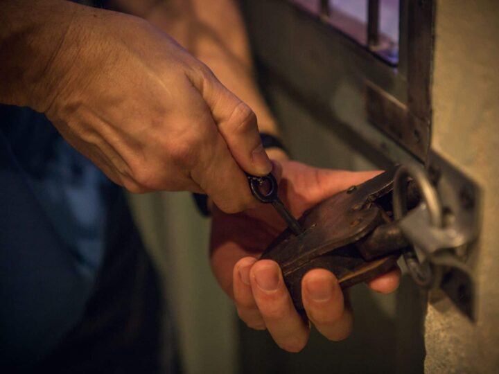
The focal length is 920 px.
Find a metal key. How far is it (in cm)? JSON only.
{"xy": [273, 199], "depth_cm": 56.1}
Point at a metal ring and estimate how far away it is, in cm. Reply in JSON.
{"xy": [436, 219], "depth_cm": 41.0}
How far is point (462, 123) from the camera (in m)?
0.428
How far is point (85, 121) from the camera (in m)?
0.555
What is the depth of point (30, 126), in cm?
68.3
